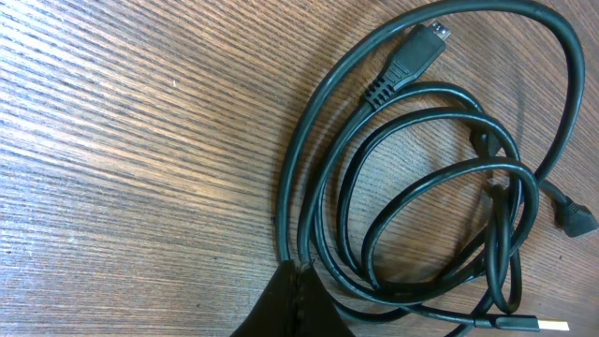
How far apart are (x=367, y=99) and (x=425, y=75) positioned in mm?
38

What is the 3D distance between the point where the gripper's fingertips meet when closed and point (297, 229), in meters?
0.043

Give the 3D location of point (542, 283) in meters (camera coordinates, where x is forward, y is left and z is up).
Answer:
(0.262, -0.211, -0.099)

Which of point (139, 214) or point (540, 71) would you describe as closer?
point (139, 214)

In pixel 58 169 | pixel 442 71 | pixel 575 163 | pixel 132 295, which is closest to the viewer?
pixel 58 169

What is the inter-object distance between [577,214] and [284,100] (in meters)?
0.247

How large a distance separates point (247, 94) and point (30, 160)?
2.86 inches

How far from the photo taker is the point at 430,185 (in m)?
0.140

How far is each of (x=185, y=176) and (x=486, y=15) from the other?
0.157 metres

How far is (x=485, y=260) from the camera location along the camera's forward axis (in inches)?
6.52

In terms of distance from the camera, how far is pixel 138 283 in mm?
121

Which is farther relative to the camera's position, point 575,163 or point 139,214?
point 575,163

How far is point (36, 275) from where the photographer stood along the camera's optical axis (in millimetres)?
106

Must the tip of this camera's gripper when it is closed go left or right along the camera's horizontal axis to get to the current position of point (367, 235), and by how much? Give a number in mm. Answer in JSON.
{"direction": "right", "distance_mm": 34}

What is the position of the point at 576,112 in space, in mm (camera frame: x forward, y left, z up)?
(155, -142, 29)

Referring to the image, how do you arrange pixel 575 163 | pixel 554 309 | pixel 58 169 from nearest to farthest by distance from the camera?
pixel 58 169 → pixel 575 163 → pixel 554 309

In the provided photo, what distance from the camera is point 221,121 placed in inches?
4.47

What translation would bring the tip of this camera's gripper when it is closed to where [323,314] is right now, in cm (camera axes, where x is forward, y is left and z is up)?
(-3.3, -0.6, 0.4)

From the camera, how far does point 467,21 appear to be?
0.142 metres

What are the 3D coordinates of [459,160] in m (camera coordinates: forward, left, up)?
(0.170, -0.089, 0.005)

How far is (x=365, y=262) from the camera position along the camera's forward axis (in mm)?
155

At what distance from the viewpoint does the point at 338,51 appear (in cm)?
12.2

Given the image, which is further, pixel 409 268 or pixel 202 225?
pixel 409 268

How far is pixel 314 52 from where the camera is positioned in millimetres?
119

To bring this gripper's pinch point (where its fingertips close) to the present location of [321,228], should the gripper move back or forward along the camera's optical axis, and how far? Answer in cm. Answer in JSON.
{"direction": "forward", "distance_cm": 4.5}

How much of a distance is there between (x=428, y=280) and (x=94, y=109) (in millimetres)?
200

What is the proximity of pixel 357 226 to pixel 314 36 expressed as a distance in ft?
0.306
